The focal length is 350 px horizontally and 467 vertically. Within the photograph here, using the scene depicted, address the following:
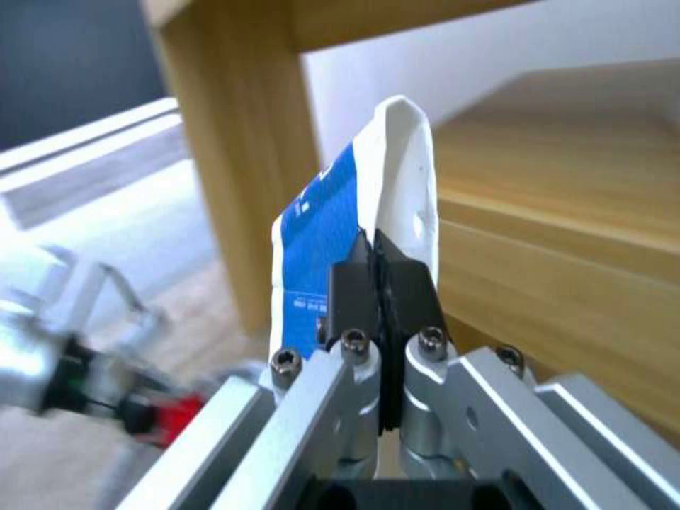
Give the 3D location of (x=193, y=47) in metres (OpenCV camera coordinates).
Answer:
(-0.362, -0.376, 0.835)

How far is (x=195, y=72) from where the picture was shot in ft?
2.794

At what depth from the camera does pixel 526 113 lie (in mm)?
400

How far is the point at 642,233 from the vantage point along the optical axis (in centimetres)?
19.5

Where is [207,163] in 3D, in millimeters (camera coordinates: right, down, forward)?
(-355, -178, 909)

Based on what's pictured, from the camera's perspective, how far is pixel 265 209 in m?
1.037

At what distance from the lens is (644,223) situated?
0.201 metres

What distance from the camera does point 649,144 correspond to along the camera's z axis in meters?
0.273

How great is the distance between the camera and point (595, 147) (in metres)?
0.292

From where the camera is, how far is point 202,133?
887mm

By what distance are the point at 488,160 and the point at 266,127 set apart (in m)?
0.783

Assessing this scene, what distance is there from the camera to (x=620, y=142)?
0.945 ft

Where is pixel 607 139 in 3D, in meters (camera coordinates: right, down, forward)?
(0.236, -0.075, 0.301)

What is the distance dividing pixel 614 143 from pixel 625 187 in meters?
0.075
